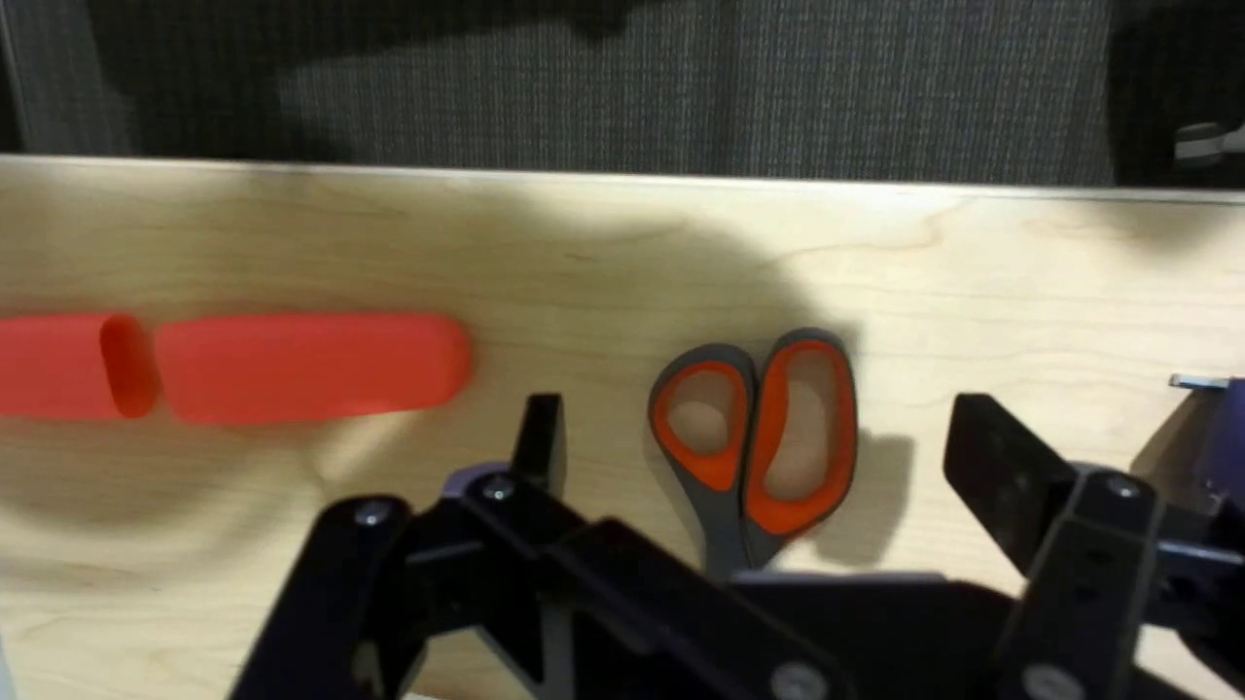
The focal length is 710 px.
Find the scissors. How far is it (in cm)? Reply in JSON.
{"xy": [754, 521], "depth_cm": 25.8}
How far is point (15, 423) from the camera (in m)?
0.309
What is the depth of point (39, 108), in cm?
112.8
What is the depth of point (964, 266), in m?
0.235
